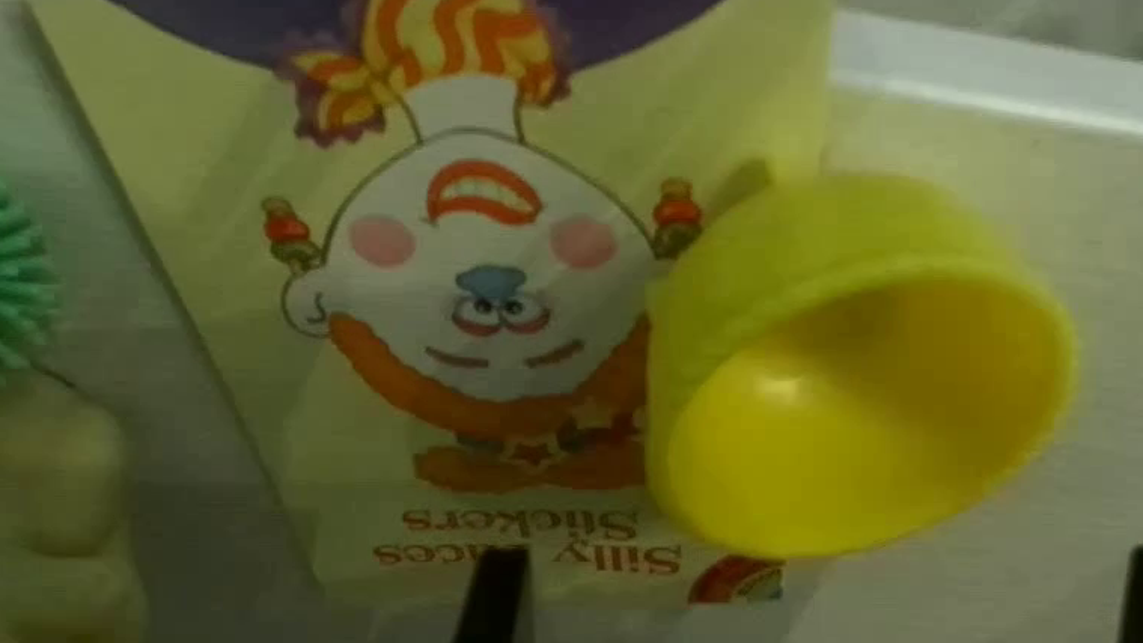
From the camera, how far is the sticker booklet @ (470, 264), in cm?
17.2
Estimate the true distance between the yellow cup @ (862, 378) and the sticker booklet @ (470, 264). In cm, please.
6.3
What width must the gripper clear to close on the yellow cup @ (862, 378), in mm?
58
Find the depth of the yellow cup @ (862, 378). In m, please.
0.171
